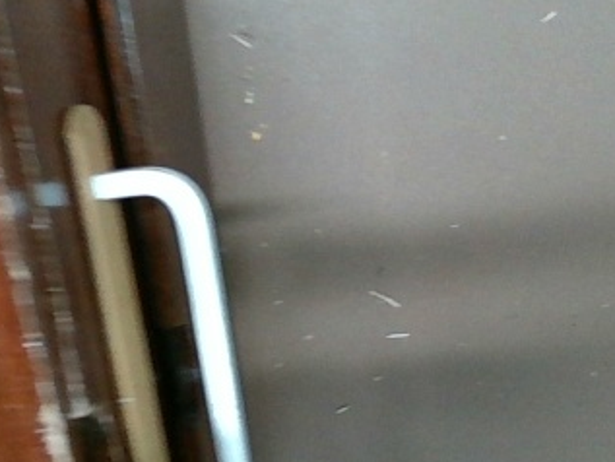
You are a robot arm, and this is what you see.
Where along the depth axis is the thin pale wood strip at (123, 371), counting from the camera in millimetres? Answer: 213 mm
distance from the handle at (218, 389) to the thin pale wood strip at (123, 371) in millimetres? Answer: 29 mm
Judging from the image, how far is the spot at pixel (111, 404) from the spot at pixel (472, 109) in millimetres? Answer: 233 mm
the depth at the spot at pixel (24, 396) in millimetres? Answer: 179 mm
Tell me the distance from the camera to the spot at pixel (495, 383). Report lengths in millimetres. Answer: 396 mm
Which is nearer in depth, the handle at (218, 389) or the spot at pixel (472, 109)? Answer: the handle at (218, 389)
